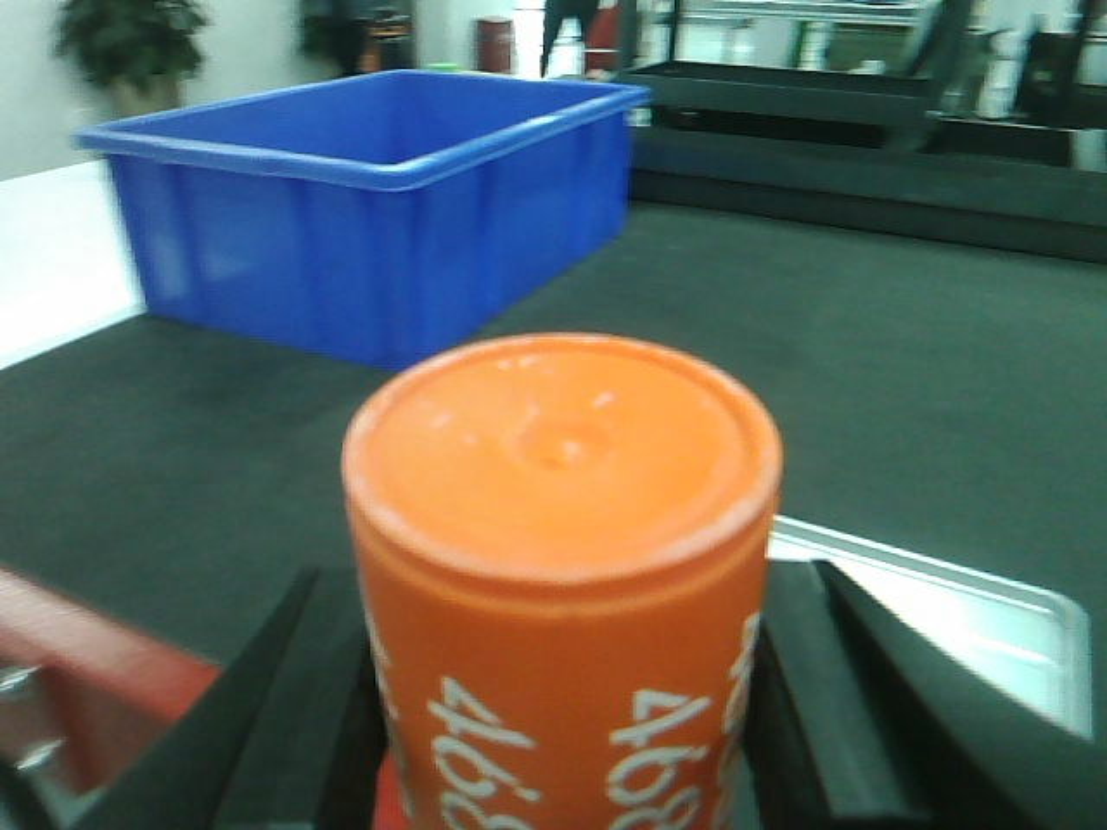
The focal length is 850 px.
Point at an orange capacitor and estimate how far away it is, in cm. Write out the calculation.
Position in the image: (563, 493)
Edge pixels: (362, 581), (761, 581)
Apparent size = 761 - 362 = 399 px
True size ~ 4.0 cm
Depth = focal length * true size / apparent size = 850 * 4.0 / 399 = 8.5 cm
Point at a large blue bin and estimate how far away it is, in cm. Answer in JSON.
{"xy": [358, 217], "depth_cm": 65.4}
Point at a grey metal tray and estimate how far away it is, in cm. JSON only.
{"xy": [1021, 635], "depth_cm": 44.1}
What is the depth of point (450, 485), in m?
0.084
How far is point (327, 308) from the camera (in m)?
0.715
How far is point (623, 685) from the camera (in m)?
0.078
